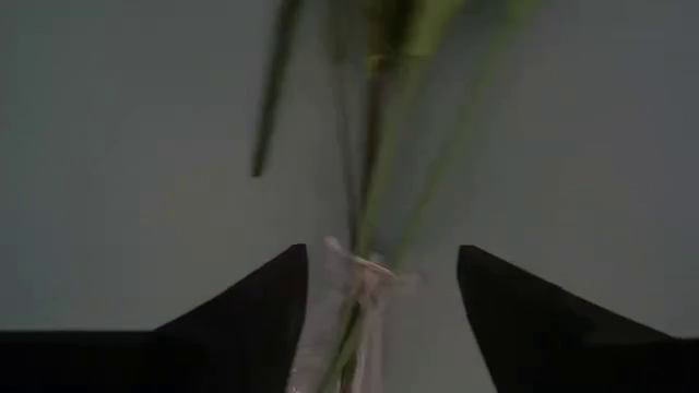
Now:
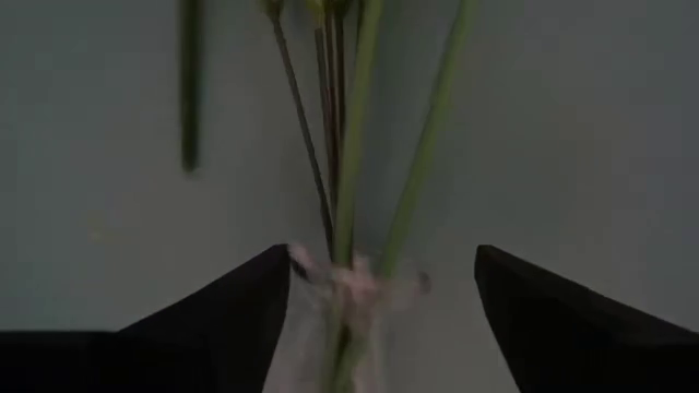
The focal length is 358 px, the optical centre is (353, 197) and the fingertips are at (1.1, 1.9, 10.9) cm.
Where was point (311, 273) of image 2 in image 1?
[338, 256]
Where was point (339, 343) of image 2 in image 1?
[350, 317]
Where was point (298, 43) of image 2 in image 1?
[355, 84]
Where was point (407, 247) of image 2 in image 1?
[416, 252]
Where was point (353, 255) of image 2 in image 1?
[369, 253]
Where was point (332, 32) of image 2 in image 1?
[376, 87]
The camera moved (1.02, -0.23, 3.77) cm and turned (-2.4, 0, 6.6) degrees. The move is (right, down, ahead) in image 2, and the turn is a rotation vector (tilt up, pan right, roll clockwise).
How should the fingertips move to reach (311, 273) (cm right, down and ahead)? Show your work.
Match in image 1: (338, 256)
Lens distortion: small
Without the rotation = (338, 256) rotated by (2.4, 0, -6.6) degrees = (344, 242)
Parallax in x = 344 − 311 = 33 px
Pixels from centre = 344 − 353 = -9 px
Depth = (focal length × move right − pixels from centre × move ahead) / parallax = (358 × 1.02 − (-9) × 3.77) / 33 = (365.16 − (-33.93)) / 33 = 399.09 / 33 = 12.1 cm
Right of the camera = (x − centre x) × depth / focal length = (311 − 353) × 12.1 / 358 = -1.4 cm
Down from the camera = (y − centre y) × depth / focal length = (273 − 197) × 12.1 / 358 = 2.6 cm
From the fingertips = (right, down, depth) − fingertips = (-1.4, 2.6, 12.1) − (1.1, 1.9, 10.9) = (-2.5, 0.7, 1.2) cm
Between the fingers? maybe
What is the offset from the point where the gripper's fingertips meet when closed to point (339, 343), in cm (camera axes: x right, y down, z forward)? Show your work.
Match in image 1: (350, 317)
Lens distortion: small
Without the rotation = (350, 317) rotated by (2.4, 0, -6.6) degrees = (363, 300)
Parallax in y = 300 − 343 = -43 px
Pixels from centre = 300 − 197 = 103 px
Depth = (focal length × move down − pixels from centre × move ahead) / parallax = (358 × (-0.23) − 103 × 3.77) / (-43) = (-82.34 − 388.31) / (-43) = -470.65 / (-43) = 10.9 cm
Right of the camera = (x − centre x) × depth / focal length = (339 − 353) × 10.9 / 358 = -0.4 cm
Down from the camera = (y − centre y) × depth / focal length = (343 − 197) × 10.9 / 358 = 4.4 cm
From the fingertips = (right, down, depth) − fingertips = (-0.4, 4.4, 10.9) − (1.1, 1.9, 10.9) = (-1.5, 2.5, 0.0) cm
Between the fingers? no
